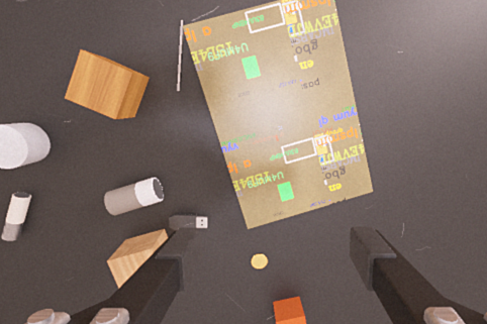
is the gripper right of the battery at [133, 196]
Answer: Yes.
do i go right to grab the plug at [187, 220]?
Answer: No.
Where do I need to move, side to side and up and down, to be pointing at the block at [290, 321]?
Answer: 18 millimetres to the right, 182 millimetres down.
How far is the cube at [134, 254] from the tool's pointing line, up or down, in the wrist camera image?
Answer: 83 millimetres down.
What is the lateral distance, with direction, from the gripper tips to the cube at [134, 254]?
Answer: 138 millimetres to the left.
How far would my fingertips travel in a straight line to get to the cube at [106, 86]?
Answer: Approximately 216 millimetres.
